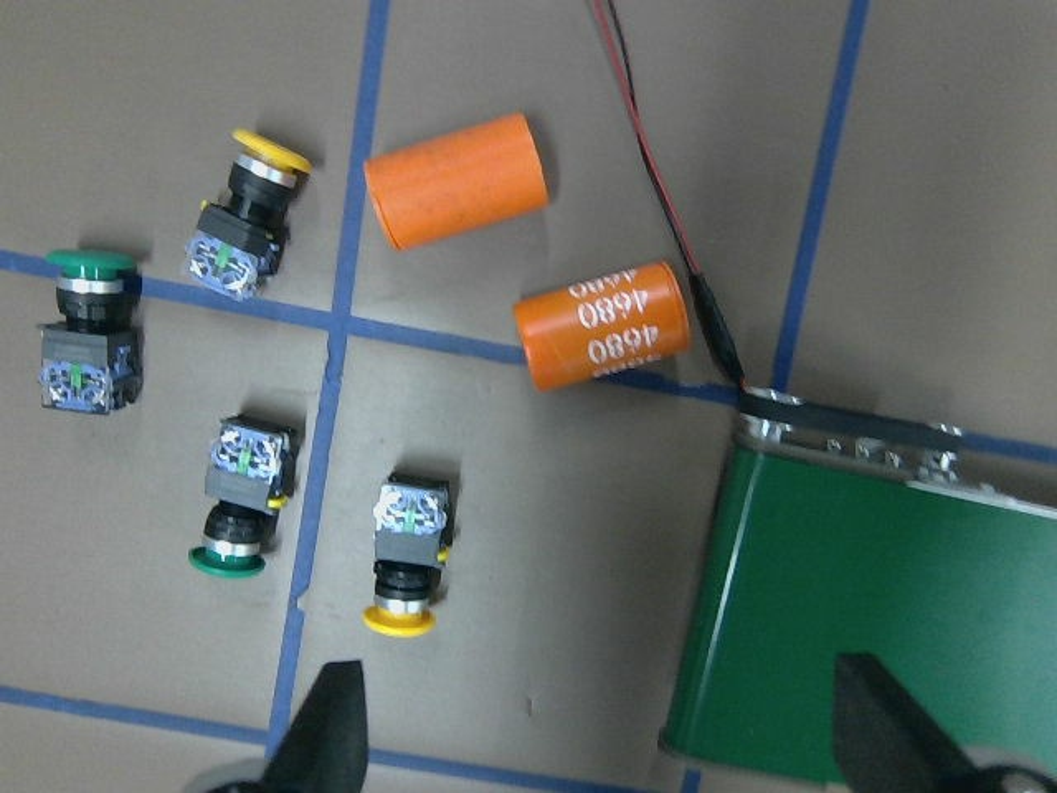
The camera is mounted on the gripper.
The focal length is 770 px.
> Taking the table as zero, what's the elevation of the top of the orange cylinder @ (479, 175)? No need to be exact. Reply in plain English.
It reaches 4 cm.
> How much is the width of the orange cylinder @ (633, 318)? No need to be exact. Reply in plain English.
Something like 5 cm.
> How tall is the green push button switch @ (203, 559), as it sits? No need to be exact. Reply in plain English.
Its top is 4 cm up.
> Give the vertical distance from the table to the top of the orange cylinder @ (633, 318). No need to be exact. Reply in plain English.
It reaches 5 cm.
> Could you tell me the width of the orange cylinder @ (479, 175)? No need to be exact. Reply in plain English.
Just about 4 cm.
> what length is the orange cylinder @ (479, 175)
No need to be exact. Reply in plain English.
8 cm, roughly.
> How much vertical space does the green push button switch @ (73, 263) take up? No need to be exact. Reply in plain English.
Its top is 4 cm up.
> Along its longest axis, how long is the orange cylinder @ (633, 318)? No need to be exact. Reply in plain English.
Around 8 cm, longest side.
